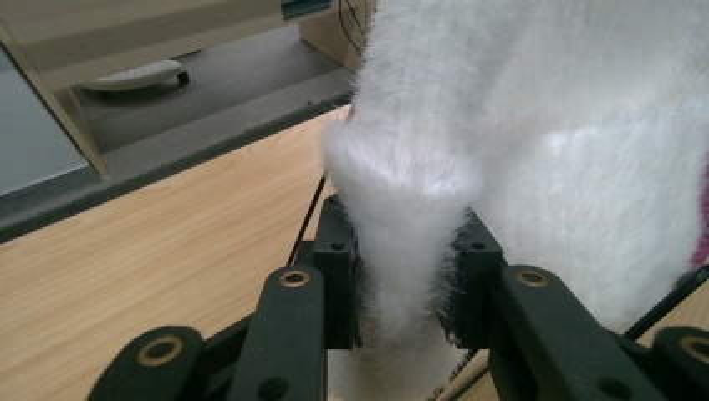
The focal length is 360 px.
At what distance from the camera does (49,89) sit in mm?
1021

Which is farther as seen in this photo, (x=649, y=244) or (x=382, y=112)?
(x=649, y=244)

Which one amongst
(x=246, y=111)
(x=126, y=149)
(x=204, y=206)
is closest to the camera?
(x=204, y=206)

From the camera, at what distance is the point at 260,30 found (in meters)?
1.312

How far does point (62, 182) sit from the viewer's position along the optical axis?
1.164 metres

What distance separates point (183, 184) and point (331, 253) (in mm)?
351

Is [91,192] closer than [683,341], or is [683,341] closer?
[683,341]

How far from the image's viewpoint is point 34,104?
1007mm

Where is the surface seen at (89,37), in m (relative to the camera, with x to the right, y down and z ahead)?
(-0.749, -0.461, 1.015)

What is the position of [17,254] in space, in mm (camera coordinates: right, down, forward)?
(-301, 48, 322)

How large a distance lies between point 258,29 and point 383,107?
4.605 feet

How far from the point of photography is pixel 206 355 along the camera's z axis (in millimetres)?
63

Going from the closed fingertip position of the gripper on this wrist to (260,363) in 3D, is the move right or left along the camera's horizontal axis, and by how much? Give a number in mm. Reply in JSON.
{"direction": "left", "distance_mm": 23}

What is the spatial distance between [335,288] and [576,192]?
0.120 meters

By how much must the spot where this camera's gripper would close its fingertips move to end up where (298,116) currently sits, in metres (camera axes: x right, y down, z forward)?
(-0.239, -0.352, 1.364)

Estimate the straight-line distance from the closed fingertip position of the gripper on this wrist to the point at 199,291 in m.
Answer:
0.237

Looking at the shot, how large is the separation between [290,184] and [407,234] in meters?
0.307

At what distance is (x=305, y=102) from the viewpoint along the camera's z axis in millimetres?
1549

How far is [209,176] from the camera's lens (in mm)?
390

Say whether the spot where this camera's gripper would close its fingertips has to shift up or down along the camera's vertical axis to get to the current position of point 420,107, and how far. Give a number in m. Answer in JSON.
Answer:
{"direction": "up", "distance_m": 0.029}

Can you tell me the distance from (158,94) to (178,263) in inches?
61.65

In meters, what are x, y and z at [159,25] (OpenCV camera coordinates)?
(-0.599, -0.537, 1.104)

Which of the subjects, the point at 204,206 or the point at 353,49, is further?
the point at 353,49

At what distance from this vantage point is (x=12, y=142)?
1.026 m

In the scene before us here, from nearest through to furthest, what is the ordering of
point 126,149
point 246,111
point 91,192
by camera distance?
point 91,192 → point 126,149 → point 246,111

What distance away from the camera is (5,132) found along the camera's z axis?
1004mm

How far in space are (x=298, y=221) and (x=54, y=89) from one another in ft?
3.655
